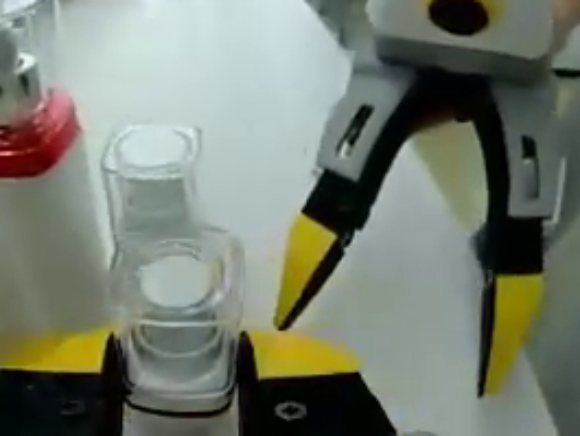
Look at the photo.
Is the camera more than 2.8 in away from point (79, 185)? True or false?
True.

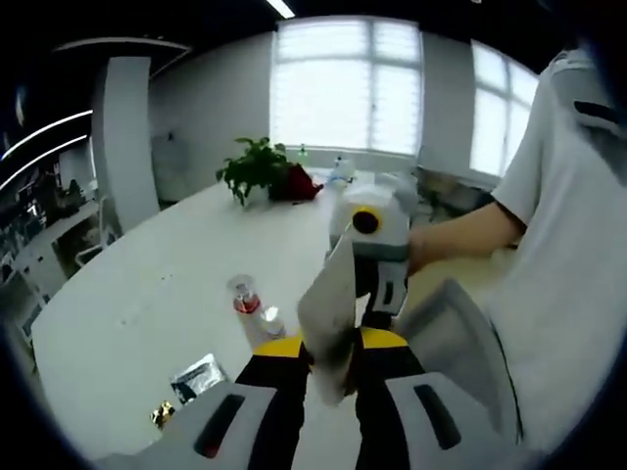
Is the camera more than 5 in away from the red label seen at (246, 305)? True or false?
True.

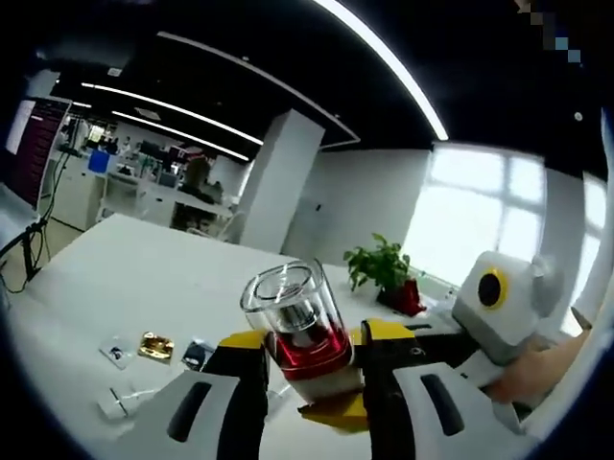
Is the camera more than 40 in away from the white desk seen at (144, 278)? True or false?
False.

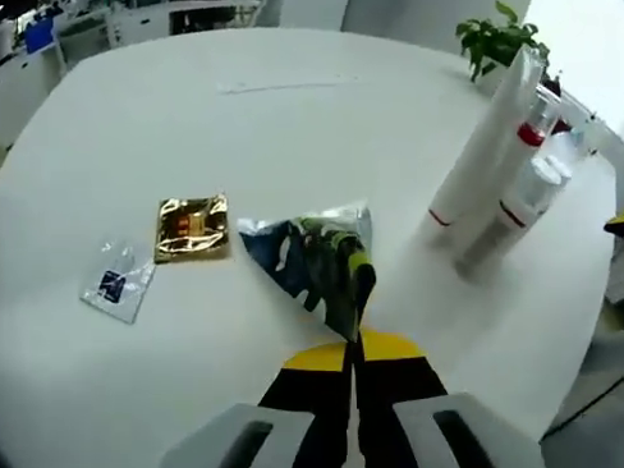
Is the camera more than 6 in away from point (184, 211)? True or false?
True.

